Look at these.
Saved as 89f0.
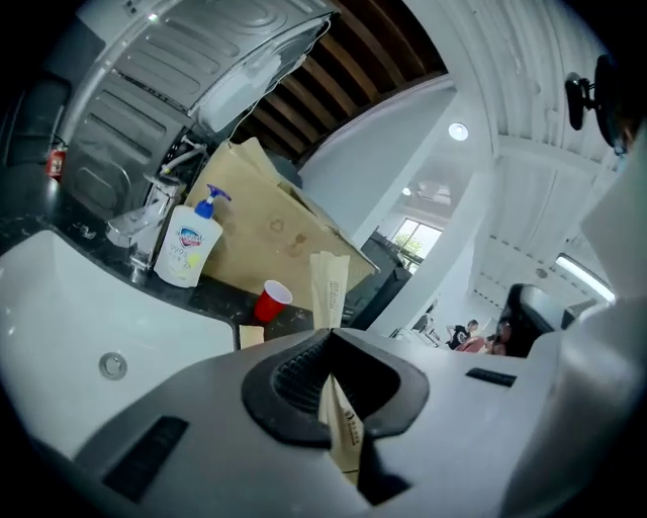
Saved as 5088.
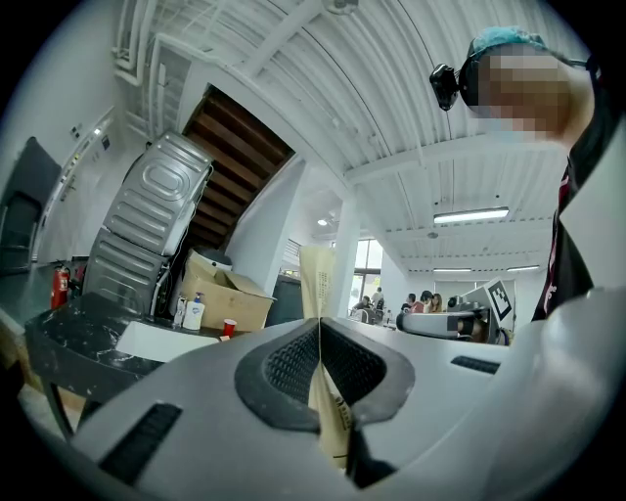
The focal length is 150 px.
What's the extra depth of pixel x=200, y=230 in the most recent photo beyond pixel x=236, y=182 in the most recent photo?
about 312 mm
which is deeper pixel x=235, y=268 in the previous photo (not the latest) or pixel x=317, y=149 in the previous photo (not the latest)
pixel x=317, y=149 in the previous photo (not the latest)
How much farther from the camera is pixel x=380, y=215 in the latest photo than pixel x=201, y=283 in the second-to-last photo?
2524 mm
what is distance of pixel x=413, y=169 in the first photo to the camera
about 714 mm
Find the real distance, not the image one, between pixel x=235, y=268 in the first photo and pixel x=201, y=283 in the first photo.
about 84 mm
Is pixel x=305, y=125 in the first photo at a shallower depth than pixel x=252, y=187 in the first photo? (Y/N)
N
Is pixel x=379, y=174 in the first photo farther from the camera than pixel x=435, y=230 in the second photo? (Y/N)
N
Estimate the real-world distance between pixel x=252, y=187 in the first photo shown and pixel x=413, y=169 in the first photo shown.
about 856 mm
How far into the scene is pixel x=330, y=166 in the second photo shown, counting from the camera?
about 1661 mm
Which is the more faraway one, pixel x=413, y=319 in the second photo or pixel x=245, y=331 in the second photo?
pixel x=245, y=331 in the second photo
